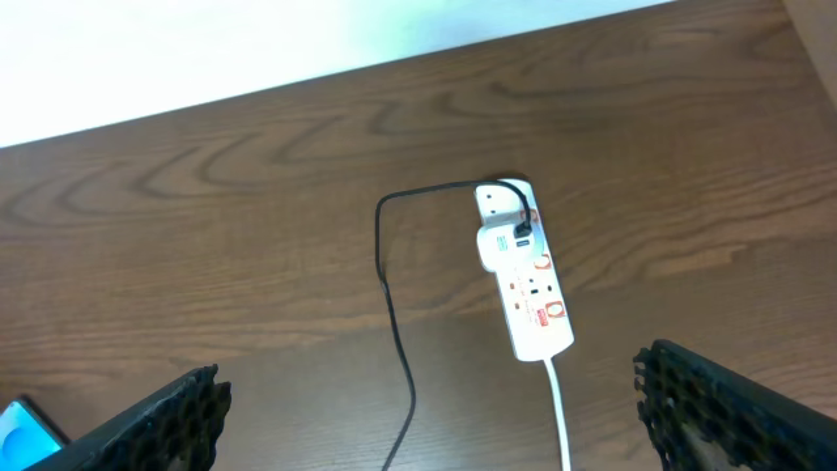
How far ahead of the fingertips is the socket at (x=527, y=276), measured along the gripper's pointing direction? about 33.7 centimeters
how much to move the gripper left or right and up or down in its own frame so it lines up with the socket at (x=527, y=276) right 12.3 centimeters / down 16.7 centimeters
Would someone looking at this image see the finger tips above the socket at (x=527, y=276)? no
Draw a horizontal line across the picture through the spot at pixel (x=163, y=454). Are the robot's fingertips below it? no
